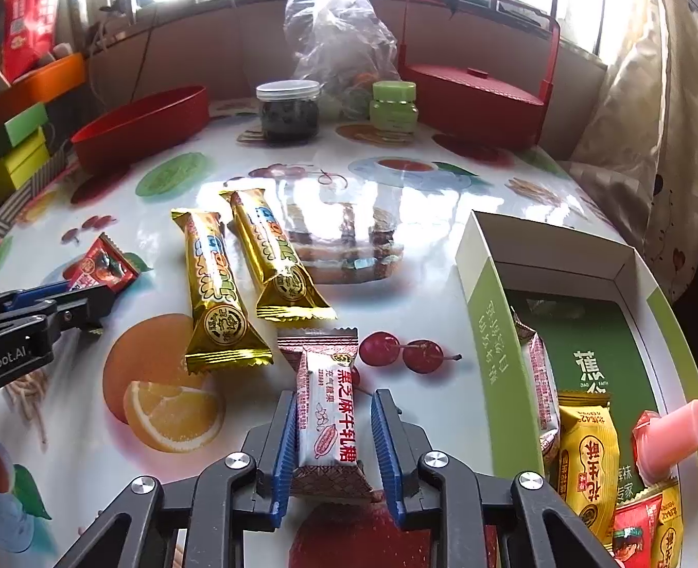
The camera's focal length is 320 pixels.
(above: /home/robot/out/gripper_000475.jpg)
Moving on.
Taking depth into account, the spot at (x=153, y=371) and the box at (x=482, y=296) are 16.4 cm apart.
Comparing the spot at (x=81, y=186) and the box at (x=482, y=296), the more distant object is the spot at (x=81, y=186).
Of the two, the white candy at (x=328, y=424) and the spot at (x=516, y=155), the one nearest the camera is the white candy at (x=328, y=424).
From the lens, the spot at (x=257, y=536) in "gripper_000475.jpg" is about 8.6 cm away.
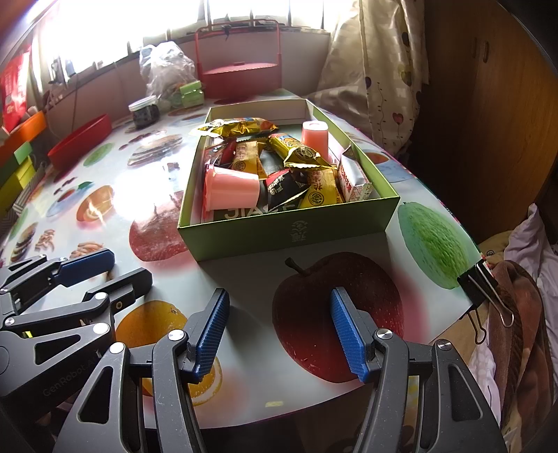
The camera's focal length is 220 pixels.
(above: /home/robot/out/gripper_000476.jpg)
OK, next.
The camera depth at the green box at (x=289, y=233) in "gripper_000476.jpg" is 13.9 cm.
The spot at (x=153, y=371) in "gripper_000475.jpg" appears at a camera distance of 13.0 cm.
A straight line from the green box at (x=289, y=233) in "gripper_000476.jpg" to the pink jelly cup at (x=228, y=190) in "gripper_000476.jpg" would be 5.5 cm long.
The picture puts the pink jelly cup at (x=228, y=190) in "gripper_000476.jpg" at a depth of 15.0 cm.
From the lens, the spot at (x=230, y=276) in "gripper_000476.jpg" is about 13.9 cm away.
